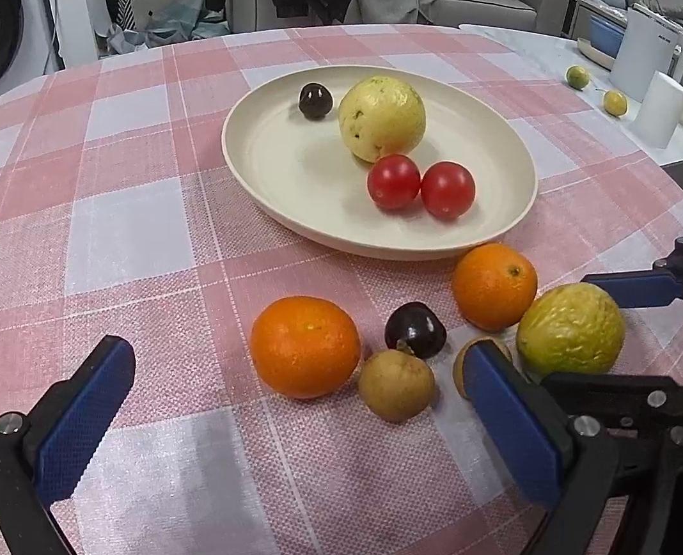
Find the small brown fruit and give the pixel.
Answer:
(458, 363)

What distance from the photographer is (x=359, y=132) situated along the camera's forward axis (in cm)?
20.7

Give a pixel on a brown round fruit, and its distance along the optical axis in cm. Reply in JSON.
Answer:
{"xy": [396, 385], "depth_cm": 13.4}

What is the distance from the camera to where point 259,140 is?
240 mm

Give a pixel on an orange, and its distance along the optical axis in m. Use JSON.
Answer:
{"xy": [306, 346], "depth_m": 0.133}

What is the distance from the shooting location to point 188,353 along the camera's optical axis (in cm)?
15.6

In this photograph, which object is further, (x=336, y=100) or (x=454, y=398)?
(x=336, y=100)

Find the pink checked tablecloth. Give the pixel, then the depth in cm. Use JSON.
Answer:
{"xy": [53, 222], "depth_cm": 18.9}

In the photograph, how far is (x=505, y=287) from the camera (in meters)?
0.156

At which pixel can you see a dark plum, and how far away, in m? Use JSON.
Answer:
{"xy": [416, 330], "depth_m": 0.153}

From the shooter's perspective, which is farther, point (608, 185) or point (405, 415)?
point (608, 185)

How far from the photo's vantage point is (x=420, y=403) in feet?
0.446

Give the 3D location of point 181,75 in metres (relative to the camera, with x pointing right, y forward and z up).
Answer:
(-0.148, 0.313, 0.188)

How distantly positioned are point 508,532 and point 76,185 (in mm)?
302

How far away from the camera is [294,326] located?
5.33 inches

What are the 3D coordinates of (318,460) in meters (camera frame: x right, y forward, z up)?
(-0.007, 0.137, -0.069)

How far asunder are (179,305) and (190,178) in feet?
0.307

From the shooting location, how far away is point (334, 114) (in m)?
0.272

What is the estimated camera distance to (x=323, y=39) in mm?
392

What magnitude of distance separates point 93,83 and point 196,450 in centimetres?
36.4

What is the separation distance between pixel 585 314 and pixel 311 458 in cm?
11.7

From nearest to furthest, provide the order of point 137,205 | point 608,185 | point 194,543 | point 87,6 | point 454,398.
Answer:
point 194,543 < point 454,398 < point 137,205 < point 608,185 < point 87,6
